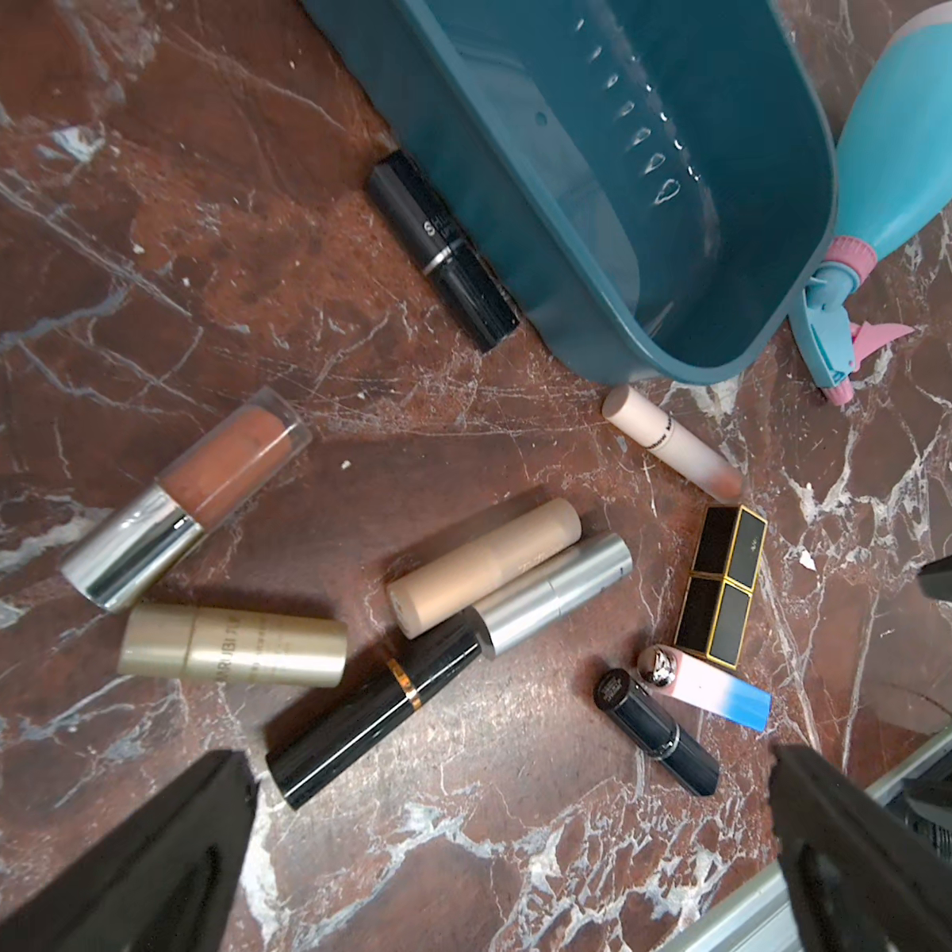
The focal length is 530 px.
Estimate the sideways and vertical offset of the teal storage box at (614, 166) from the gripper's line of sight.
54 mm to the right; 96 mm up.

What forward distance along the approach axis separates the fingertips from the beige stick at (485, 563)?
Around 108 mm.

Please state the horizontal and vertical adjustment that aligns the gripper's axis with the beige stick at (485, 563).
8 mm to the left; 35 mm down.

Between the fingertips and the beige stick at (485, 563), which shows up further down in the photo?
The fingertips.

